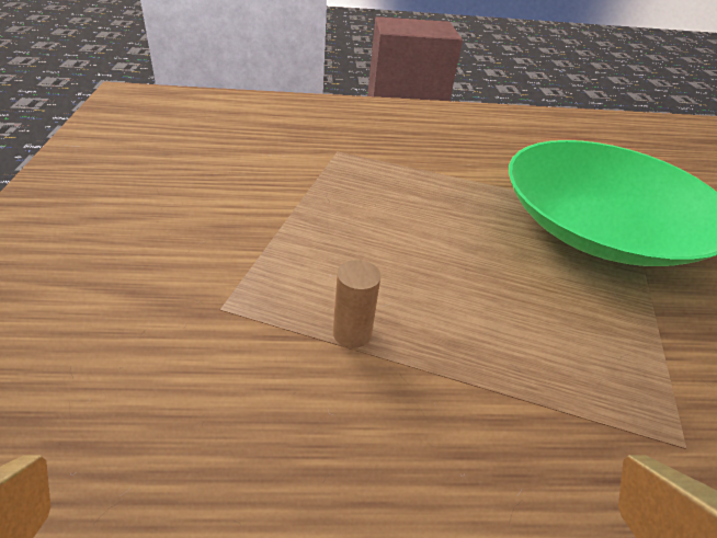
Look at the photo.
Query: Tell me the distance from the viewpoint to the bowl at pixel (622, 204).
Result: It's 464 millimeters away.
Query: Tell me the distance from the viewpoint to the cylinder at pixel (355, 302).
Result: It's 284 millimeters away.
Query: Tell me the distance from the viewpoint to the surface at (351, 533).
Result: It's 228 millimeters away.
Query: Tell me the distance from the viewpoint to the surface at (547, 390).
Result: It's 299 millimeters away.
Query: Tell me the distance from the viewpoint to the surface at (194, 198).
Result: It's 420 millimeters away.
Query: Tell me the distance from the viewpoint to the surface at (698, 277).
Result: It's 397 millimeters away.
